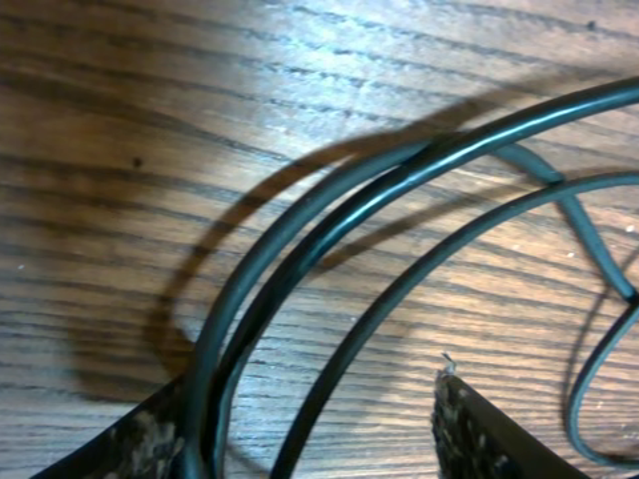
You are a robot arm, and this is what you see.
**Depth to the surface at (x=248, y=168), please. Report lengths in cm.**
8.2cm

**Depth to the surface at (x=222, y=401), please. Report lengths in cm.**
9.4cm

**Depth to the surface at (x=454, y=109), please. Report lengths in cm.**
8.9cm

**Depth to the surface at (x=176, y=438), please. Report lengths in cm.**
7.9cm

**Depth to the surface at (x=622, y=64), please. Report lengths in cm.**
9.6cm

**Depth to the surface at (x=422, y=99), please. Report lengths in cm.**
8.6cm

